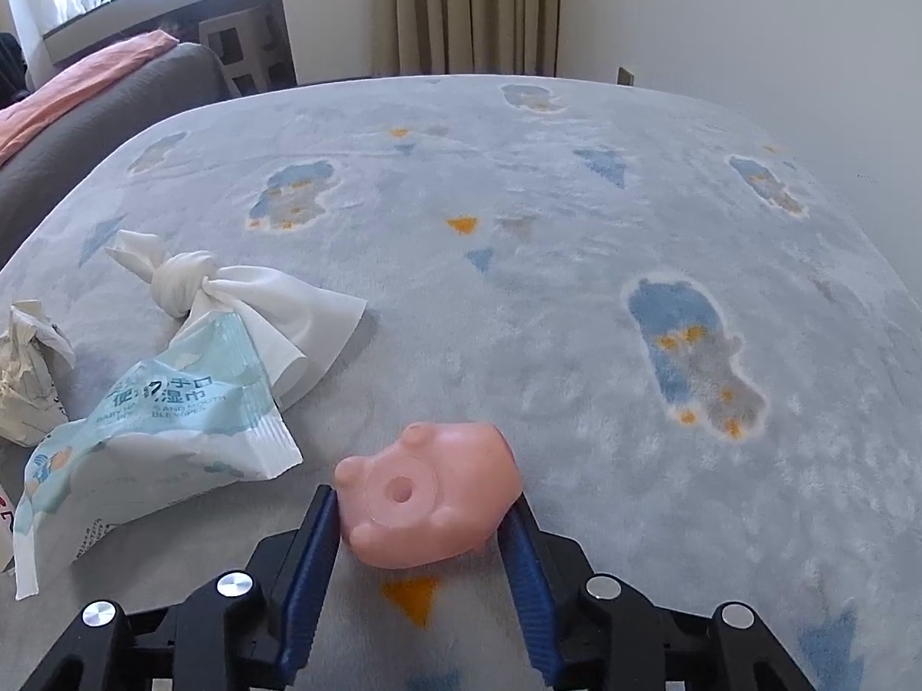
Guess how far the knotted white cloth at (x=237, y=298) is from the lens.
17.1 cm
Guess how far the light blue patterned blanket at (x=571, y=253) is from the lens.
20.5 cm
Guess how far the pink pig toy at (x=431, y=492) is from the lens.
10.3 cm
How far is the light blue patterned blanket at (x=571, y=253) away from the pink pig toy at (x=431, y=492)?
14.9 cm
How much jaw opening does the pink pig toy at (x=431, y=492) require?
4.3 cm
